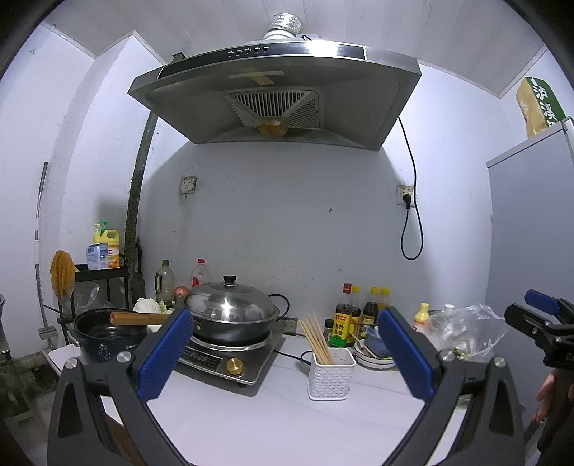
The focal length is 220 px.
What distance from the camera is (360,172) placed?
2.841 ft

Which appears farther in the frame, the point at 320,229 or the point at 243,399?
the point at 320,229

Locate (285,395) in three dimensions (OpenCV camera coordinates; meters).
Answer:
(0.003, 0.387, 0.470)

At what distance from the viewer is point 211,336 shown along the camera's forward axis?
1.754ft

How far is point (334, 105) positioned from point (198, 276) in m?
0.847

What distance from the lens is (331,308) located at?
0.878 metres

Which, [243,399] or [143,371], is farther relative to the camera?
[243,399]

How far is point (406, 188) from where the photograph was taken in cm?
82.7

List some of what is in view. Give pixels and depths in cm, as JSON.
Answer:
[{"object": "range hood", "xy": [273, 97], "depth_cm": 64.4}, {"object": "lidded wok", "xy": [230, 315], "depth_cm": 55.2}, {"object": "white perforated utensil holder", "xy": [331, 373], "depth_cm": 44.7}, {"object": "blue bowl", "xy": [375, 350], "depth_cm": 63.0}, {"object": "wooden handle", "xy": [132, 319], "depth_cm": 37.7}]

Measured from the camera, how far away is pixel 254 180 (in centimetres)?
94.0

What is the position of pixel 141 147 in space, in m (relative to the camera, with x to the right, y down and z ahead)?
(-0.776, -0.534, 0.934)

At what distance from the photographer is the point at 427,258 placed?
0.810 meters

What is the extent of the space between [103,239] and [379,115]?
49.56 inches

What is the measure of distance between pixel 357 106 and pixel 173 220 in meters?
0.955

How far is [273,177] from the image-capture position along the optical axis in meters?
0.927

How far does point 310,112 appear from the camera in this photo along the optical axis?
0.716m

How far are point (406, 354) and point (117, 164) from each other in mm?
1391

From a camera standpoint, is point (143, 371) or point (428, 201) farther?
point (428, 201)
